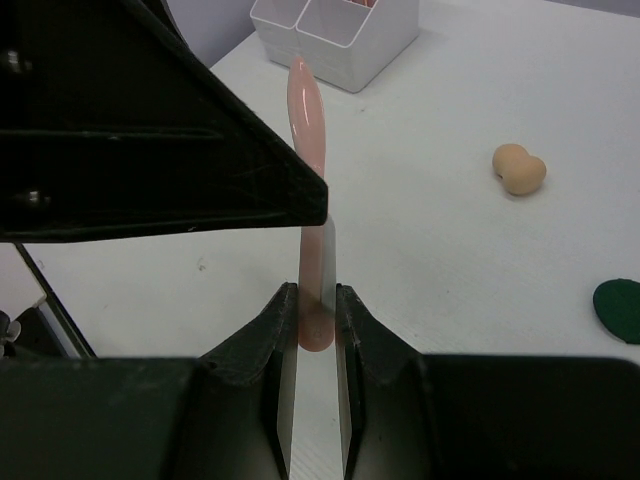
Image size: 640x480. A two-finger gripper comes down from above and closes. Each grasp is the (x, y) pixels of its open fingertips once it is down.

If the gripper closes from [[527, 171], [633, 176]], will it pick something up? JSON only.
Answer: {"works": false, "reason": "finger_hits_object"}

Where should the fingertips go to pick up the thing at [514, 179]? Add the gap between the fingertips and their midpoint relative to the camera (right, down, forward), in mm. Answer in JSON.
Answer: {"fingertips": [[482, 166], [551, 182]], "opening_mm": 64, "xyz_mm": [196, -63, 385]}

